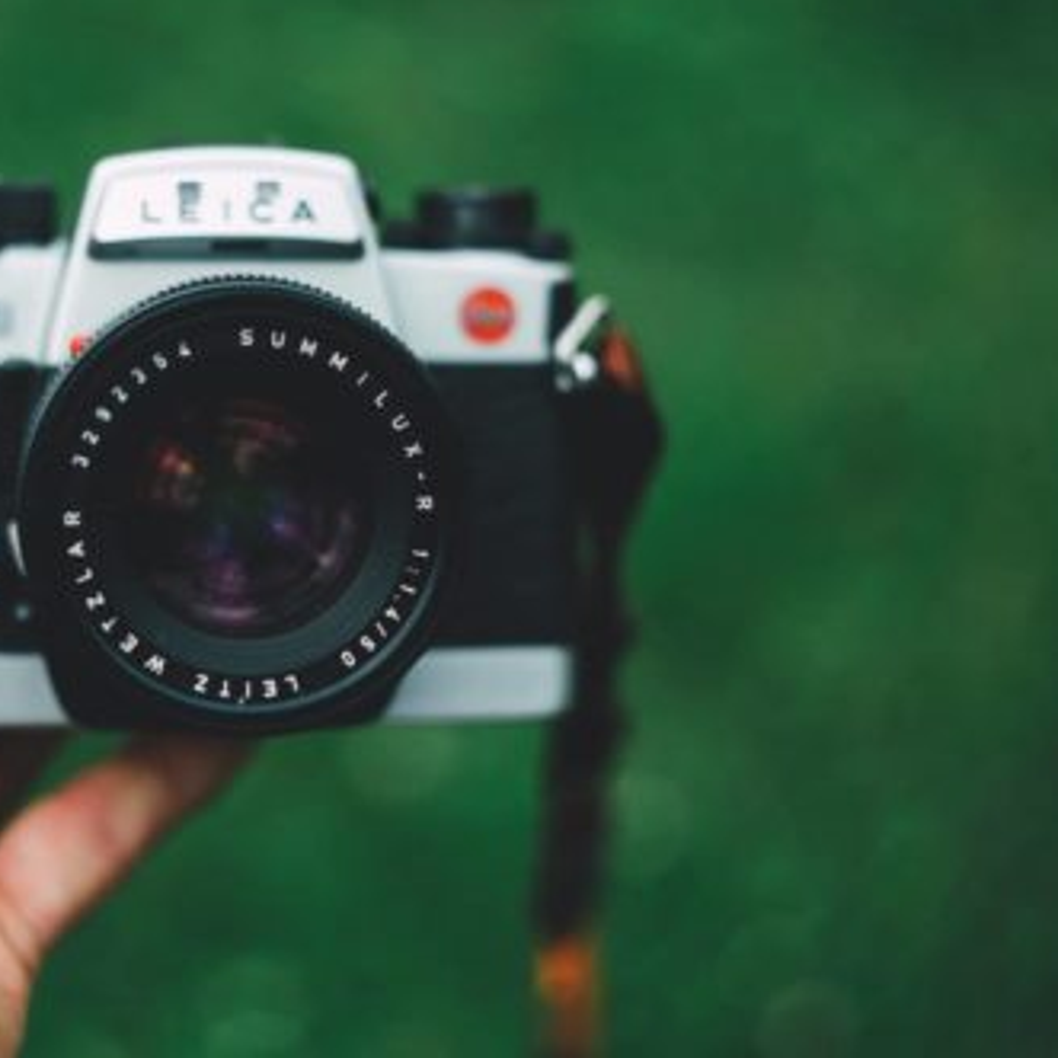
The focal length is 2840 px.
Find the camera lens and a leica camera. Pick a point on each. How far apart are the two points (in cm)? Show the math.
Camera lens: at (238, 509), depth ≈ 46.9 cm
Leica camera: at (193, 449), depth ≈ 46.2 cm
Offset across the image ≈ 1.2 cm
Depth offset = 46.9 - 46.2 = 0.7 cm
Distance = √(offset across the image² + depth offset²) = √(1.2² + 0.7²) = 1.4 cm
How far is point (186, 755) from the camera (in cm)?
53.3
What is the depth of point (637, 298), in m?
0.690
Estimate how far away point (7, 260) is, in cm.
46.4
